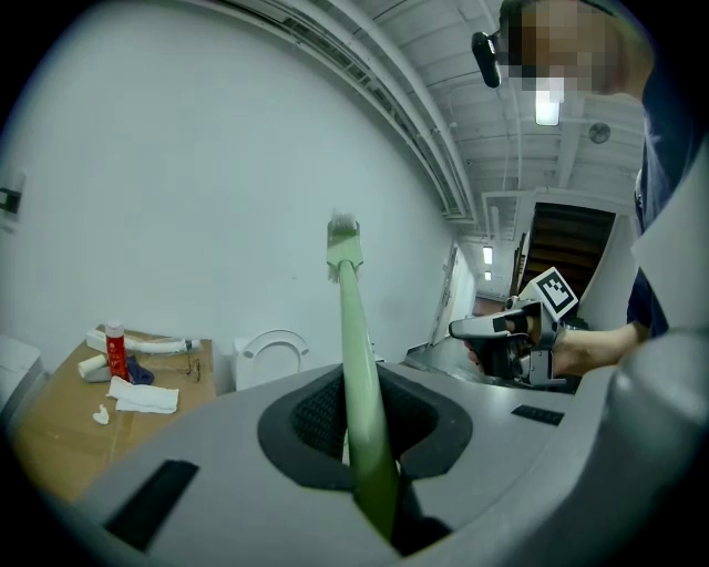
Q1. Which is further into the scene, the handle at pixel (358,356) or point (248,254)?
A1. point (248,254)

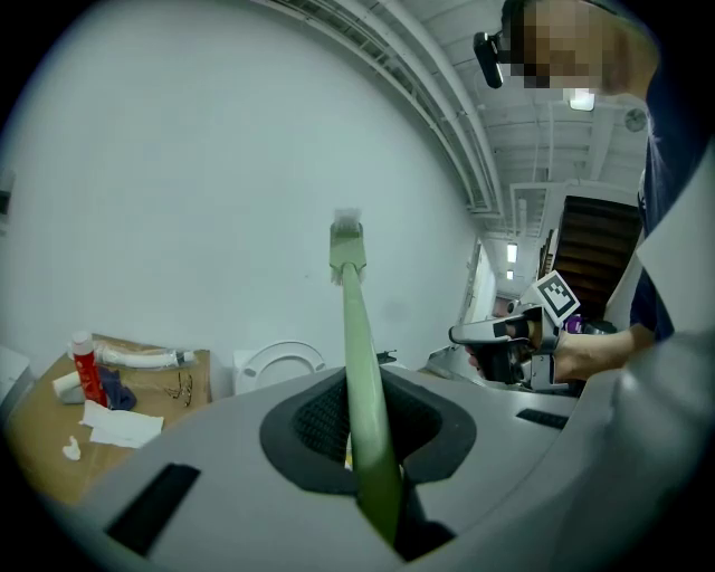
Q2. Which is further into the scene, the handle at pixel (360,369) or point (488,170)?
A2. point (488,170)

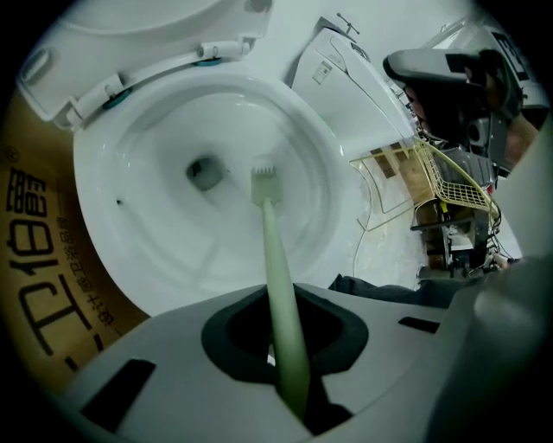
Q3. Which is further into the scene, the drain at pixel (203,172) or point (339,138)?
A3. point (339,138)

